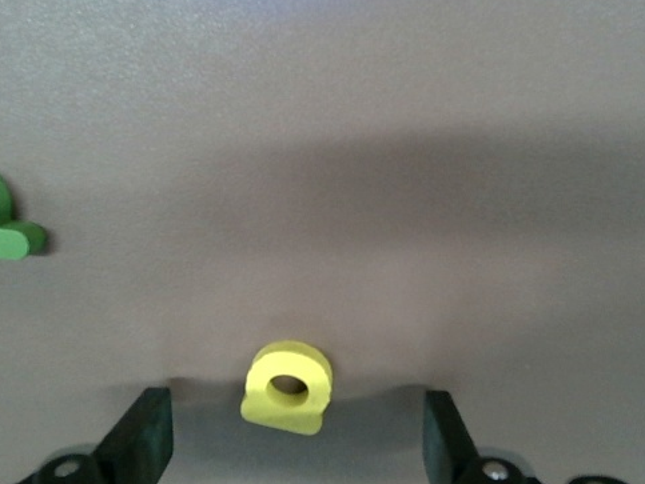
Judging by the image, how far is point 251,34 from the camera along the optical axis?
128 mm

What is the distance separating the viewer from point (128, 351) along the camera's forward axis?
15.4cm

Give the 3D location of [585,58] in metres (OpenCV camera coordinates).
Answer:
(0.067, -0.047, 0.126)

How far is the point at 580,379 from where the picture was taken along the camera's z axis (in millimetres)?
151

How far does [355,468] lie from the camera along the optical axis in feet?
0.534

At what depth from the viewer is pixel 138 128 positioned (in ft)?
0.447

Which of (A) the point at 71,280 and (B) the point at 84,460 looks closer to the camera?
(B) the point at 84,460

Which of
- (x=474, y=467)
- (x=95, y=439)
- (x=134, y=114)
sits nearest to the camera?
(x=474, y=467)

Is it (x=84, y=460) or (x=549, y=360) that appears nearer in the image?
(x=84, y=460)

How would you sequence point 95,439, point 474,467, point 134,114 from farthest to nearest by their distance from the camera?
point 95,439, point 134,114, point 474,467

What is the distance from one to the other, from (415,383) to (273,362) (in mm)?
43

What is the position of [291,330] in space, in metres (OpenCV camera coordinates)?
(-0.009, 0.025, 0.150)

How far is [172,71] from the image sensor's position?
0.132 meters

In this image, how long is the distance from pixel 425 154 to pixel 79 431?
0.439ft

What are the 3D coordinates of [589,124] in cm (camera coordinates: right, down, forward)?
(7.0, -3.1, 13.1)

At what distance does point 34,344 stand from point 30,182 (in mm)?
49

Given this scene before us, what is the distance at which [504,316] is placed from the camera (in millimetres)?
147

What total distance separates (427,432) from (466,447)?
0.97 inches

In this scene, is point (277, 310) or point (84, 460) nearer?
point (84, 460)

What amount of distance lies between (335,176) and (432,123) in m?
0.029

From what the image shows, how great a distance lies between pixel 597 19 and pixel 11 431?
0.671ft

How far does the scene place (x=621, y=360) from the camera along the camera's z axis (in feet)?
0.488

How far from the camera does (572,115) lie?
130 mm
